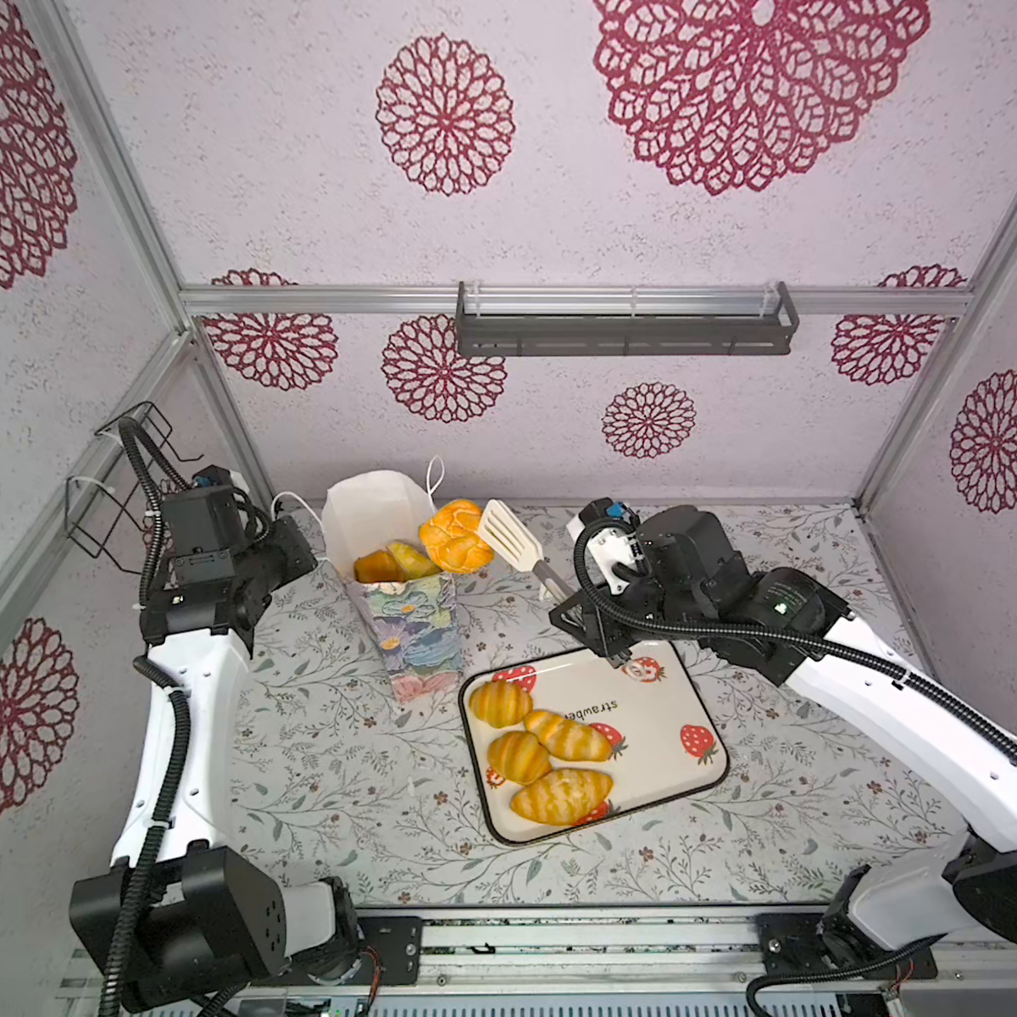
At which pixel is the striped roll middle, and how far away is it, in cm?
(579, 741), 89.2 cm
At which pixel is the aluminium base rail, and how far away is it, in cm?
(708, 964), 76.5 cm
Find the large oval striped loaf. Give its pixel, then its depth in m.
(562, 796), 0.832 m
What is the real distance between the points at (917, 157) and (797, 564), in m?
0.626
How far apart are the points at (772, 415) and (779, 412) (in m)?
0.013
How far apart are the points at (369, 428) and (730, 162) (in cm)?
70.1
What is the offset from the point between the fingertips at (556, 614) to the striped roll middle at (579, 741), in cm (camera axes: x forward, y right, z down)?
19.6, 3.7, 19.4
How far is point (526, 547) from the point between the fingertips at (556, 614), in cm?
8.2
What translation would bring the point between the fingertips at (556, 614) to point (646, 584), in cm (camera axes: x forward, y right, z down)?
-9.1, 8.4, -3.7
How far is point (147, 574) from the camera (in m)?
0.559
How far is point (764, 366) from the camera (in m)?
1.066
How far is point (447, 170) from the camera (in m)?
0.827
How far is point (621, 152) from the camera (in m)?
0.812
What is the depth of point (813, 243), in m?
0.906
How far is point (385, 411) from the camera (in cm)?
111.9
